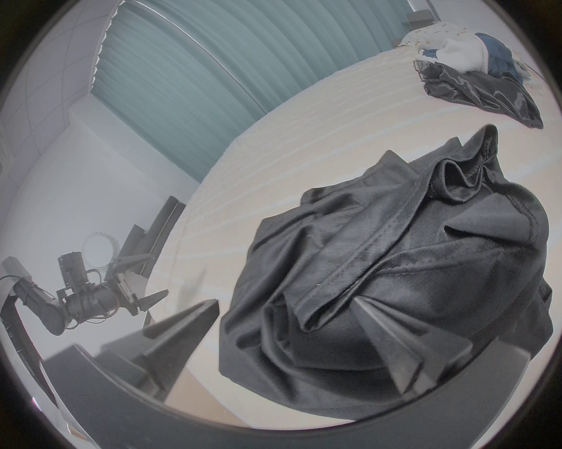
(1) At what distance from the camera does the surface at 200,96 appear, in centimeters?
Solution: 117.2 cm.
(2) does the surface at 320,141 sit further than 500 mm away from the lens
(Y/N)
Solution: N.
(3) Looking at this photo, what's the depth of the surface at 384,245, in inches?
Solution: 3.4 in.
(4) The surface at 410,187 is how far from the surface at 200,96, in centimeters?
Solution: 194.2 cm.
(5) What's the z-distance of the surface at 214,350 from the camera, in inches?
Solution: 6.3 in.
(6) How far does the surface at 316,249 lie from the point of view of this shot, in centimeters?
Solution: 12.1 cm.
